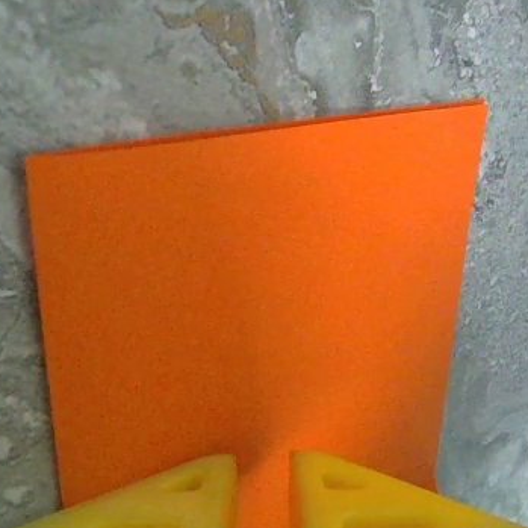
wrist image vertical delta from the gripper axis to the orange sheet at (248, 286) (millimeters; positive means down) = -32
